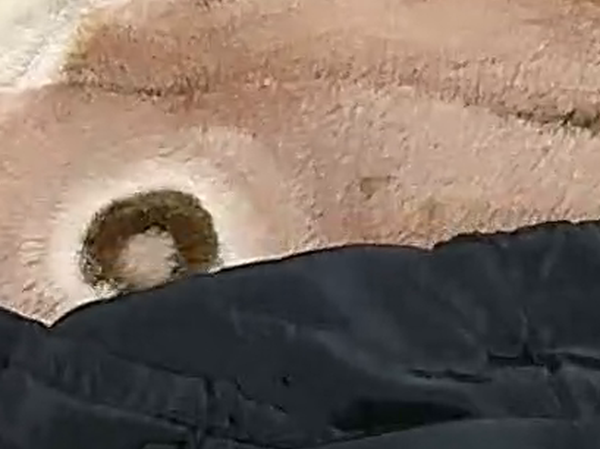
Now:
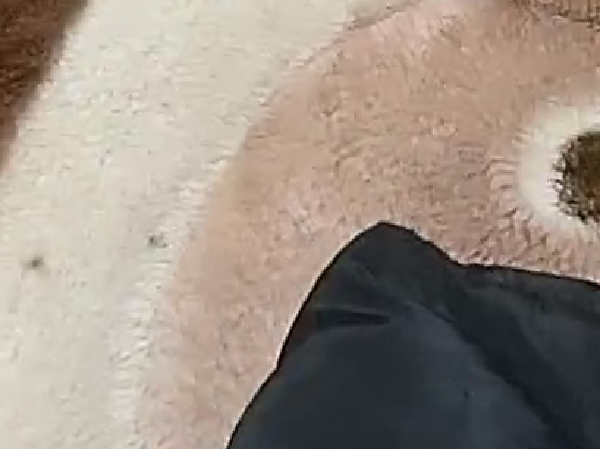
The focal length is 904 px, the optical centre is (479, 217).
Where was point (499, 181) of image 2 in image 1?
[27, 258]
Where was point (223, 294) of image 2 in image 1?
out of view
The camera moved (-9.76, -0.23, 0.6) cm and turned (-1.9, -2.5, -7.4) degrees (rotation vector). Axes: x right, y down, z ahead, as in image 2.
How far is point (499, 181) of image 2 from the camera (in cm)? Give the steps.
Same point in image 1: (27, 258)
Lens distortion: too large to triangulate
Depth by eye ≈ 18.2 cm
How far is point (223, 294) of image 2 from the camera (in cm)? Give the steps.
Same point in image 1: out of view, so can't triangulate
Depth by eye ≈ 16.0 cm
